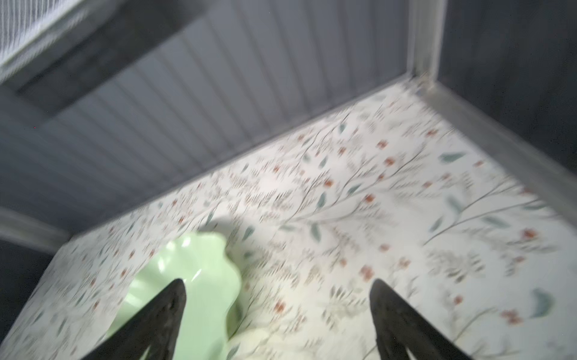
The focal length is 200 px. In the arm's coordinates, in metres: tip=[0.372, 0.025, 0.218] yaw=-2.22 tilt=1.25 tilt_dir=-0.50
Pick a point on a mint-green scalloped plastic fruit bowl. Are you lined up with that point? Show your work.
Mint-green scalloped plastic fruit bowl: pixel (193, 259)
Where the gripper would land if lowered straight down: (348, 341)
Gap right in the picture: about -0.235 m
Gap up in the picture: about 0.116 m
Picture right, in the arm's axes = (cos(yaw), sin(yaw)) = (cos(-2.22), sin(-2.22)) = (-0.605, -0.797)
Picture up, in the arm's axes = (-sin(yaw), cos(yaw)) = (0.797, -0.605)
Move = gap right * picture right + gap up * picture up = -0.235 * (-0.605, -0.797) + 0.116 * (0.797, -0.605) = (0.235, 0.117) m
Goal = tip + move = (0.372, 0.025) + (0.235, 0.117) = (0.607, 0.142) m
Length of the move = sqrt(0.235^2 + 0.117^2) = 0.263 m
Lined up (within 0.02 m)? 0.263 >= 0.02, so no
